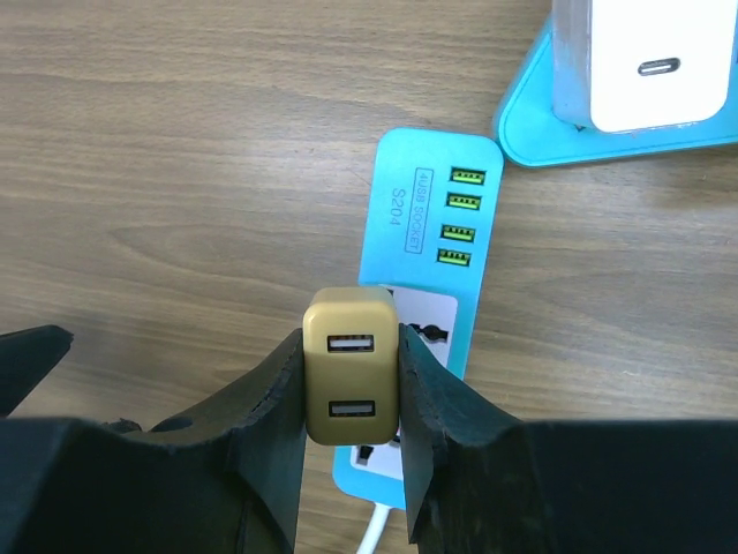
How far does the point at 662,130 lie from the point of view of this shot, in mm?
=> Looks like 155 mm.
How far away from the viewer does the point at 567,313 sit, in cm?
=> Roughly 19.9 cm from the viewpoint.
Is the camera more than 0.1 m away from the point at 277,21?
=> yes
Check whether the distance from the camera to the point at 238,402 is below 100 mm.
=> yes
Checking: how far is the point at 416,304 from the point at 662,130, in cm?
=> About 10.5 cm.
